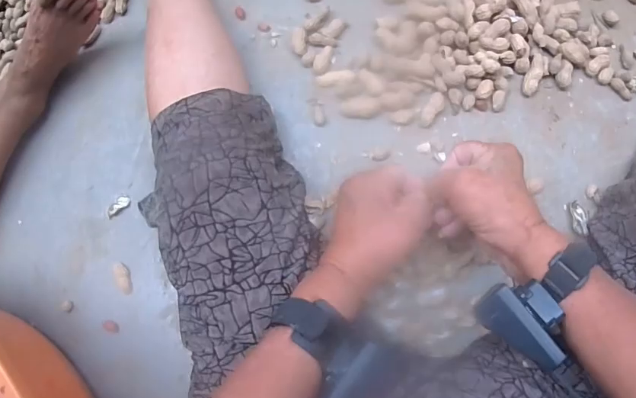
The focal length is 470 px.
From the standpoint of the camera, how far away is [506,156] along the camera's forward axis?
1.107 feet

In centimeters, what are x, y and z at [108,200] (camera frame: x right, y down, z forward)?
(-24.6, -0.7, 51.3)

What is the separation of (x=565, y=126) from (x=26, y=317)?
68.7 centimetres

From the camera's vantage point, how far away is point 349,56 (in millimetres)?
493

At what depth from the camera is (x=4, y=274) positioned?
541 mm

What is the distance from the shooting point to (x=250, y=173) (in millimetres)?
384

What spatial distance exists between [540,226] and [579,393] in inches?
5.31

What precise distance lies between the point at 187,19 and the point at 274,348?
0.346m

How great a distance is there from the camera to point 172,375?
1.552ft

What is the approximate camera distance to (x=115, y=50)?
55.9cm

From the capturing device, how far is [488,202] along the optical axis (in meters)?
0.313

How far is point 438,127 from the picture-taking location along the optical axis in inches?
18.44

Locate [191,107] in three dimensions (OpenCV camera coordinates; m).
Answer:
(-0.116, -0.085, 0.414)

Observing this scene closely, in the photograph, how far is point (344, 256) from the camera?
334mm

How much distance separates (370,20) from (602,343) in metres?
0.402

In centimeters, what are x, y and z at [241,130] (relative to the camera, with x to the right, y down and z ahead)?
(-6.7, -6.0, 40.4)

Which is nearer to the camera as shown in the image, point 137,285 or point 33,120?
point 137,285

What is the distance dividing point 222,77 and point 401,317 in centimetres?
28.9

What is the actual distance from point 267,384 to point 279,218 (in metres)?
0.146
